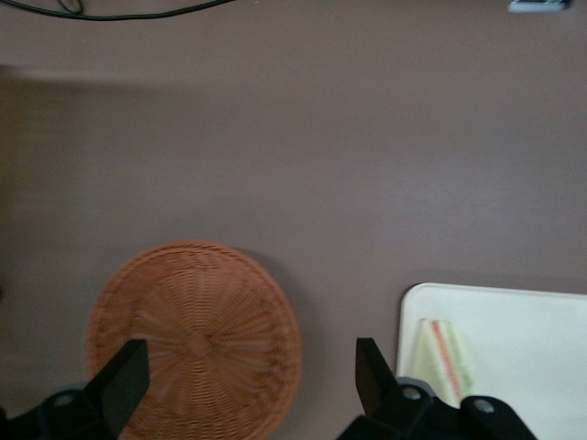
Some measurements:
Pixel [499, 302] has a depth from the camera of 485 mm.
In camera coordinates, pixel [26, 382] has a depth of 542 mm.
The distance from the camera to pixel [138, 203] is 538 mm.
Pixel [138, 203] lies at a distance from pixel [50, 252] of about 161 mm.
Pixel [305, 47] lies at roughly 527 mm from the camera.
